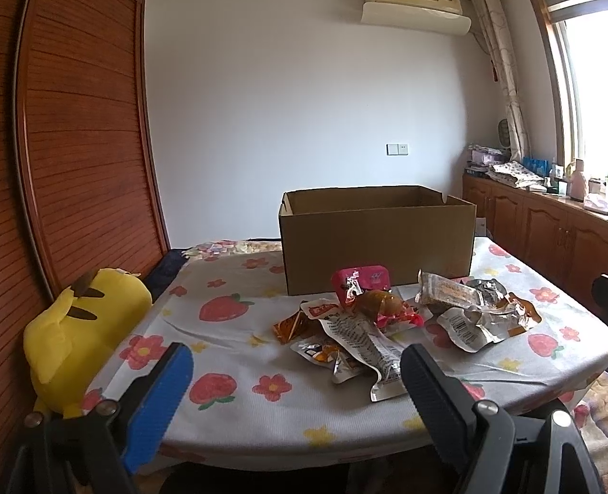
How far is the point at [231, 149] from where the picture was taken?

2.06 meters.

How far is the point at [396, 173] from where the picture was taken?

2.15 meters.

How far is the point at [69, 127] from where the picture was taken?

0.60 meters.

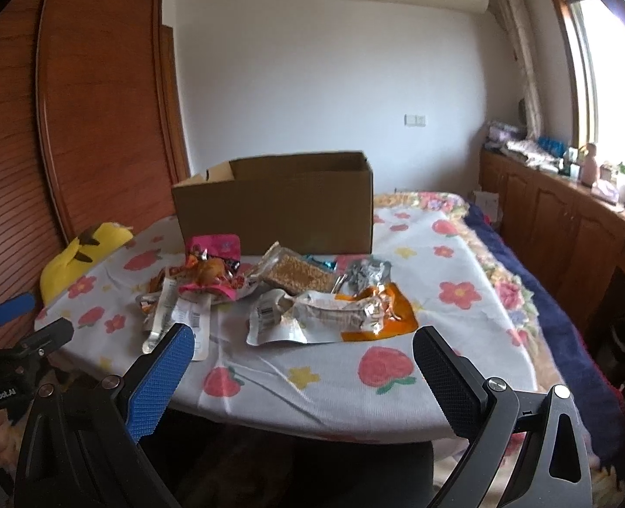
How far is the point at [421, 433] from where the picture was taken?

0.16 meters.

How far is the point at [205, 190] from where the picture was taken?

0.37 meters.

How far is the point at [284, 109] from where the picture was taken?

1.89 meters.

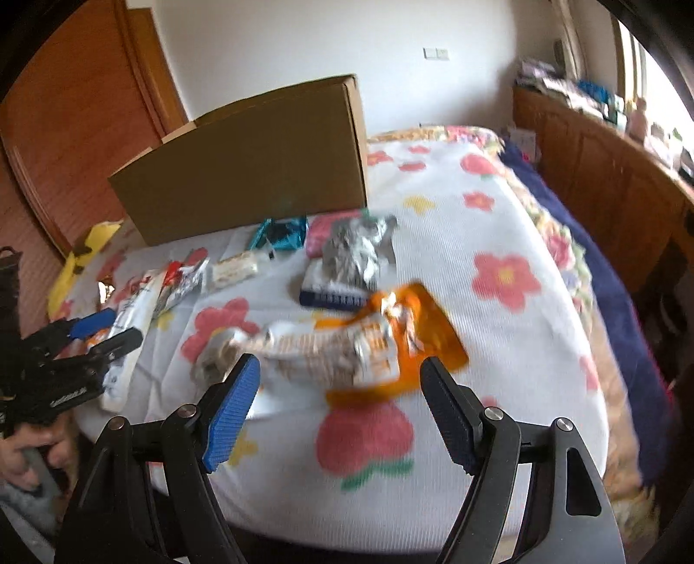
How far is the point at [488, 116] from where the picture was taken?

1.48 meters.

How far is the point at [124, 378] from where the picture was taken?

0.15 meters.

How far is the point at [238, 452] from where the picture was taken?

0.12 meters.

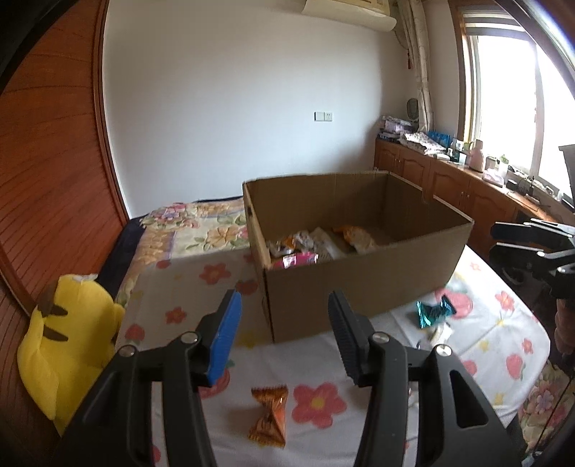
How far is the point at [412, 177] from where the picture was taken?

1.62 meters.

How far is the point at [291, 113] from where the picture was taken?

1.69 meters.

How far is the point at [220, 185] from where the picture was taken?

1.91 meters.

